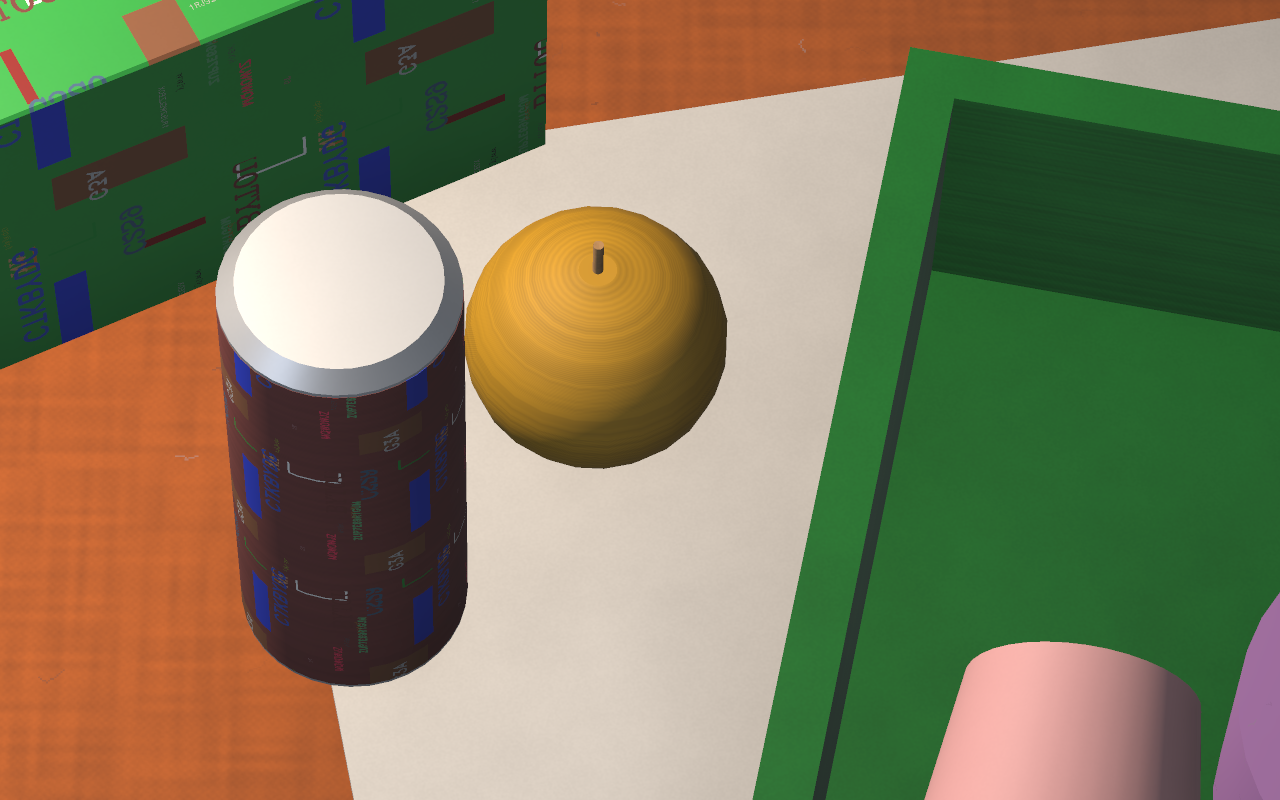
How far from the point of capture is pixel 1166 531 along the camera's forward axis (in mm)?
1171

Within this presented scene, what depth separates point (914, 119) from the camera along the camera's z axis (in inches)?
45.09

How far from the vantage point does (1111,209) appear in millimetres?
1173

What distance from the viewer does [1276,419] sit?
118.9 centimetres

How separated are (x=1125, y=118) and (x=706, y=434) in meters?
0.128

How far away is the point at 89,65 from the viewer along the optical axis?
1.120 meters

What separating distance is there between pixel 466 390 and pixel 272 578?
99 mm

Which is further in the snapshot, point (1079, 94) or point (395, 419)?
point (1079, 94)

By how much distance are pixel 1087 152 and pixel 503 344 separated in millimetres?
145

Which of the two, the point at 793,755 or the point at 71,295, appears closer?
the point at 793,755

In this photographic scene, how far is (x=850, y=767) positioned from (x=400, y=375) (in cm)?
16.5

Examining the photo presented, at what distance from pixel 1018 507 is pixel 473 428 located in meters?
0.132

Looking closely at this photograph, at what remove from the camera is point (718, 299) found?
1158 millimetres

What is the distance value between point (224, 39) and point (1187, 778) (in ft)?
0.910

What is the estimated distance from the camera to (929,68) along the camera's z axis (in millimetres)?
1153

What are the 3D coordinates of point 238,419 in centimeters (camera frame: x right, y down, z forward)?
(-8.7, 0.4, 106.6)

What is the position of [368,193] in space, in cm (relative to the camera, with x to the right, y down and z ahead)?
(-5.9, -4.5, 106.2)

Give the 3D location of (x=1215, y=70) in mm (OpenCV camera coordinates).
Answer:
(146, -84, 1248)

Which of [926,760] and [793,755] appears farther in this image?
[926,760]

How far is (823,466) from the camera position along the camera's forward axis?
43.06 inches

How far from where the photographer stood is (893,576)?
116.2 centimetres
